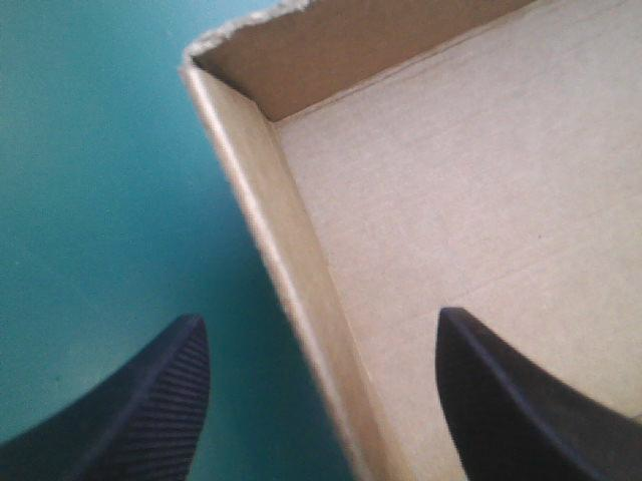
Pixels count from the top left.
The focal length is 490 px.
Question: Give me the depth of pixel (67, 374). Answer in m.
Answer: 0.213 m, roughly.

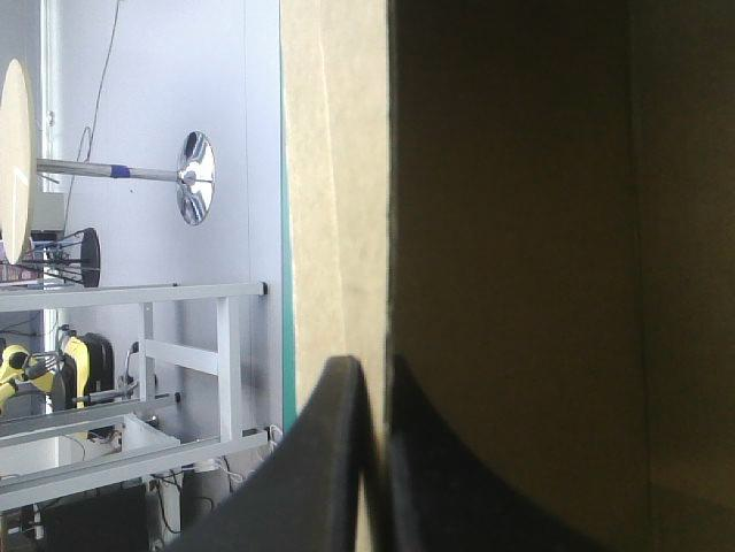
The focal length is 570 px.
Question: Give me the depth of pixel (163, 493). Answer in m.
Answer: 2.275 m, roughly.

